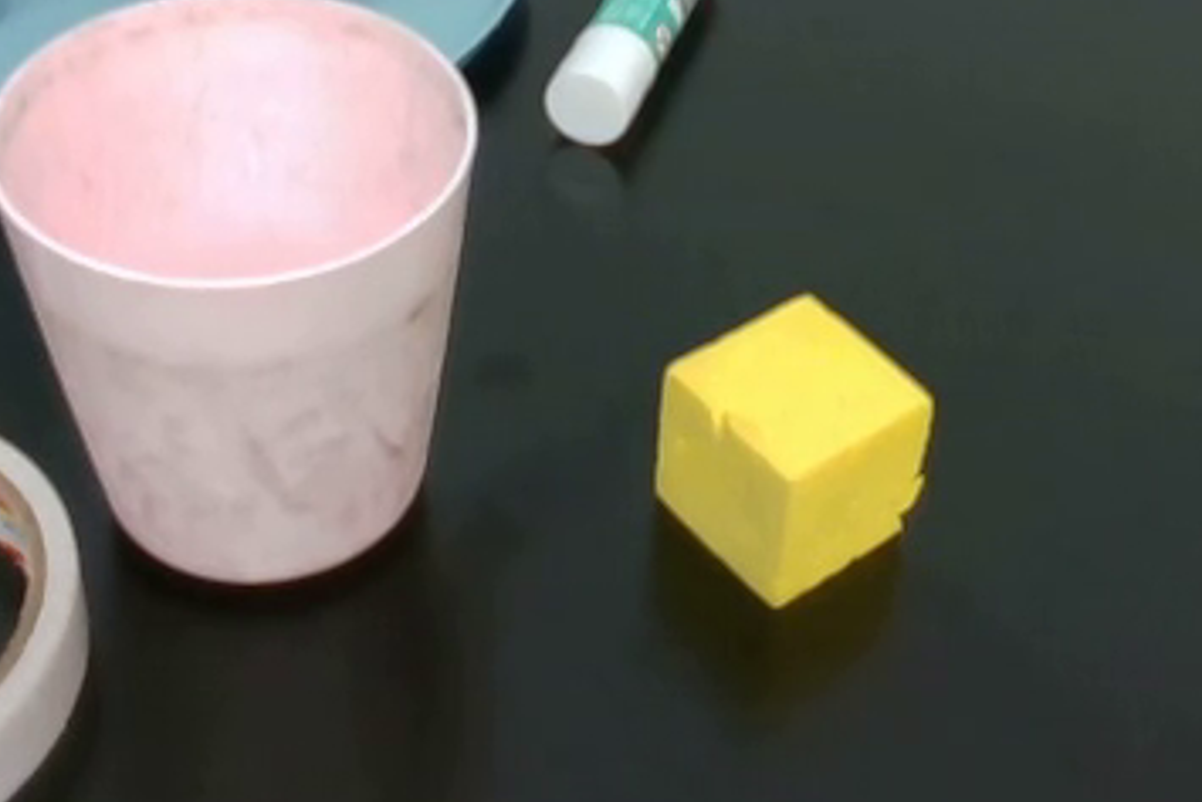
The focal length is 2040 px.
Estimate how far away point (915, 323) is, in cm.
41.7
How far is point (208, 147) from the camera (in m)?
0.359
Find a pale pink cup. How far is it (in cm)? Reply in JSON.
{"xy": [225, 167], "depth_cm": 36.1}
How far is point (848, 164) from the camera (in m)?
0.455
